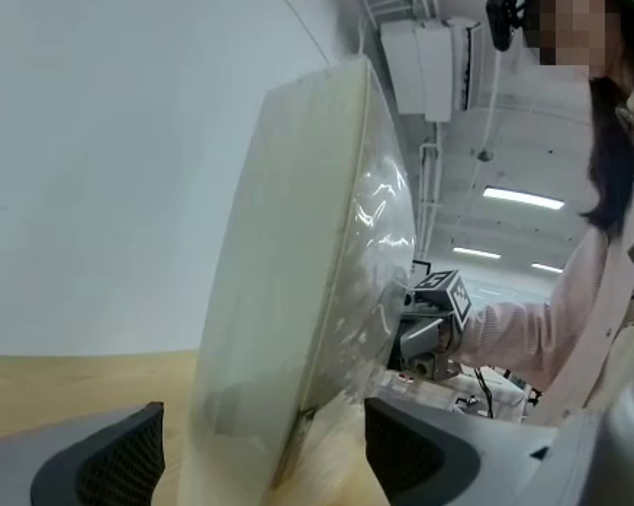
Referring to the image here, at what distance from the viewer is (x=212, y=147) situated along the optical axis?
51.7 centimetres

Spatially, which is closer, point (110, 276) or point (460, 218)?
point (110, 276)

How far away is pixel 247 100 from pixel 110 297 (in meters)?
0.662

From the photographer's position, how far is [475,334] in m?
0.281

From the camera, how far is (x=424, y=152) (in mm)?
2736

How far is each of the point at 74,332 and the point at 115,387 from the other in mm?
138

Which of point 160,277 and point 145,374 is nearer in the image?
point 145,374

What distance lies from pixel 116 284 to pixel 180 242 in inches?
6.82

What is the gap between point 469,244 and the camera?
5.183m

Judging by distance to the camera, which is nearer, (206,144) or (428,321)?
(428,321)

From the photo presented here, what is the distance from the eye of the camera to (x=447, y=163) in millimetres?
3681

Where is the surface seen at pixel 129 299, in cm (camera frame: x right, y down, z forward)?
(-37.4, 7.9, 33.4)

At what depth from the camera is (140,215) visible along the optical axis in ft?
1.174

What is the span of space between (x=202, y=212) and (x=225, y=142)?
213mm

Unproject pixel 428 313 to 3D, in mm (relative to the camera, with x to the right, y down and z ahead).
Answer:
(157, 78, 287)

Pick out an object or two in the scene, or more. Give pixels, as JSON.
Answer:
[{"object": "folder", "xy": [289, 319]}]

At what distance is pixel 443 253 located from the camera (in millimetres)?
5915

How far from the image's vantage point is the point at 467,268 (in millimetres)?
5458
